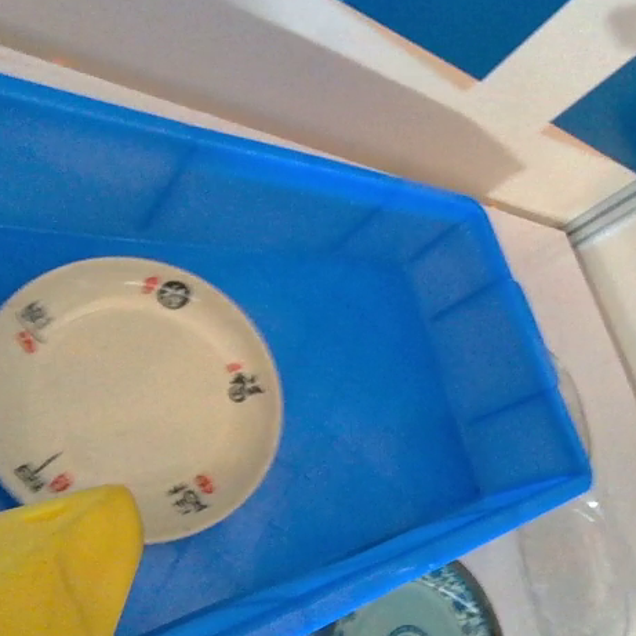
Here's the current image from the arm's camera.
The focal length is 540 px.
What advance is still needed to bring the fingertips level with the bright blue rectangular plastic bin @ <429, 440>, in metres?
approx. 0.268m
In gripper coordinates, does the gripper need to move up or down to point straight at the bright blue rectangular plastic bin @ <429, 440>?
down
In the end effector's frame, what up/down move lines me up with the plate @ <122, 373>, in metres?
0.080m down
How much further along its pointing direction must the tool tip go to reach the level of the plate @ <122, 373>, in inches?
approx. 6.7in
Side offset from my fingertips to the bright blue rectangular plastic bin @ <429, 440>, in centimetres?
1.9cm to the right
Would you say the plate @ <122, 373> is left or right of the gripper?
left
